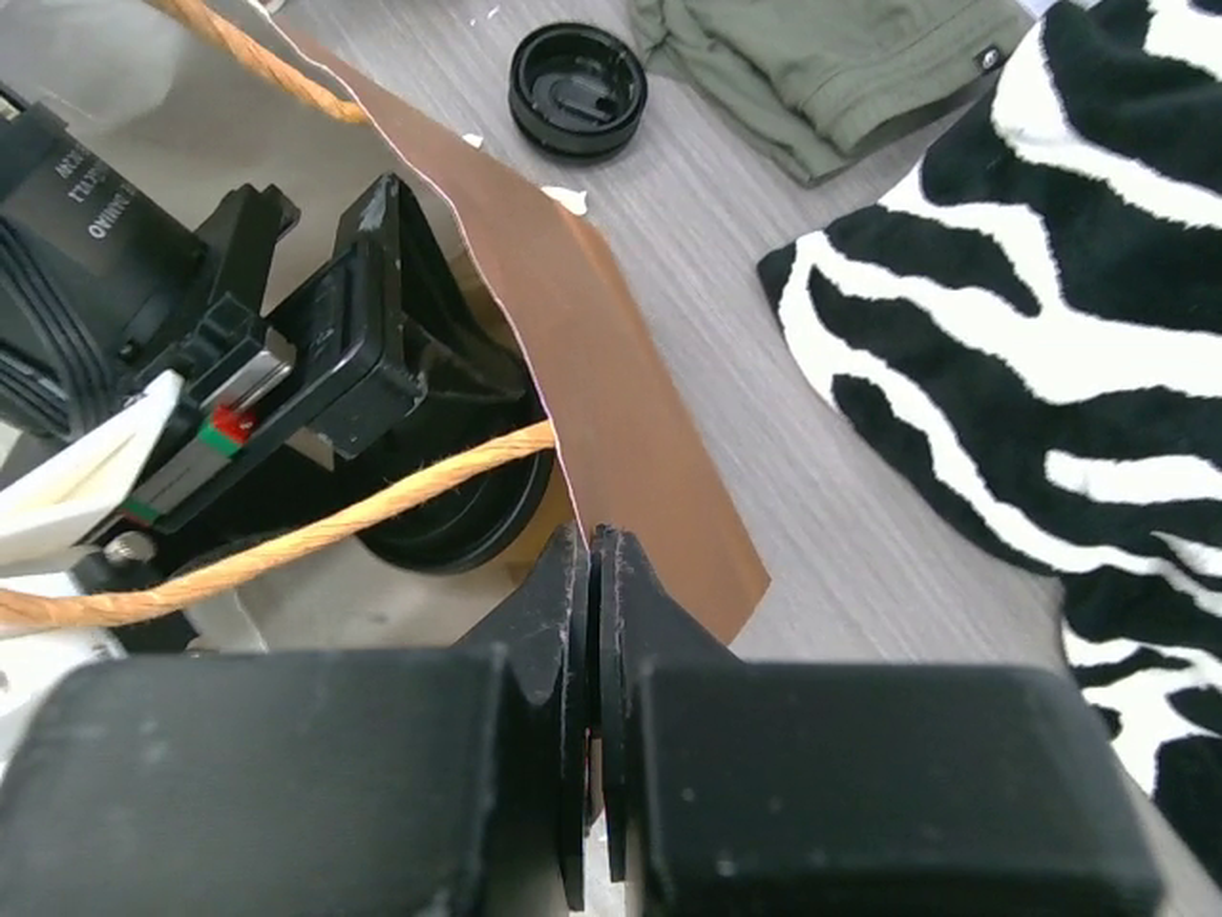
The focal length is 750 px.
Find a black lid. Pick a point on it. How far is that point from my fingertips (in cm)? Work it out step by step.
Where the fingertips would meet: at (599, 548), depth ~ 14.9 cm
Black lid: at (579, 90), depth ~ 49.8 cm
Forward = object depth - fingertip depth = 49.8 - 14.9 = 34.9 cm
Right of the fingertips ~ -2.0 cm
Down from the fingertips ~ -26.3 cm
Total distance = sqrt(forward**2 + right**2 + down**2) = sqrt(34.9**2 + (-2.0)**2 + (-26.3)**2) = 43.7 cm
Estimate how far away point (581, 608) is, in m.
0.100
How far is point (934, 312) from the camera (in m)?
0.426
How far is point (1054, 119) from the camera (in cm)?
37.5
